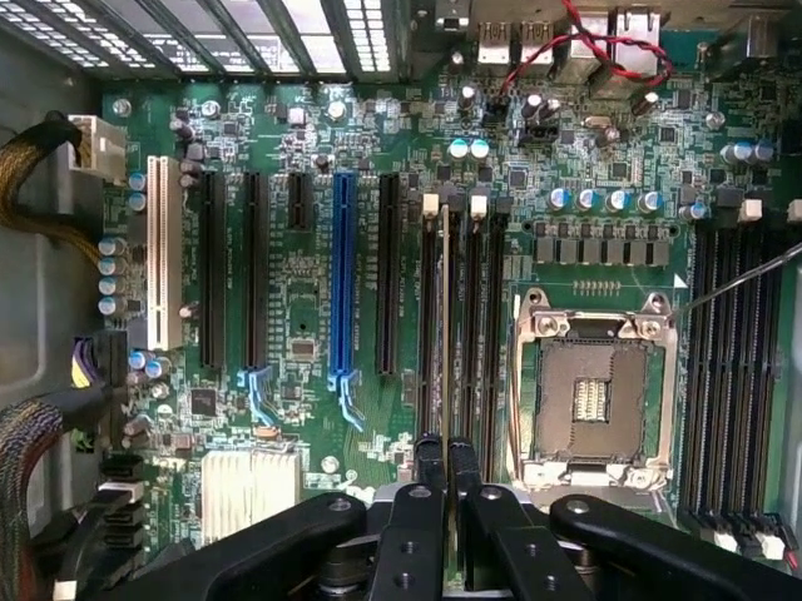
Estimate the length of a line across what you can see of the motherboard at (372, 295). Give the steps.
Physical span ≈ 30.9 cm
Opposite edges: (101, 310), (781, 273)
Span in pixels = √((781 − 101)² + (310 − 273)²) = 681 px
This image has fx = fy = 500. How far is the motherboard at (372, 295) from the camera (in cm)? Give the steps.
Depth = focal length × physical span ÷ span in pixels = 500 × 30.9 ÷ 681 = 22.7 cm
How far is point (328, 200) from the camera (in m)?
0.228
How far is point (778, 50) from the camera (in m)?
0.214
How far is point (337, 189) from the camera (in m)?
0.219
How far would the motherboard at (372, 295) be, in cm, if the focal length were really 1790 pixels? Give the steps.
Depth = focal length × physical span ÷ span in pixels = 1790 × 30.9 ÷ 681 = 81.2 cm
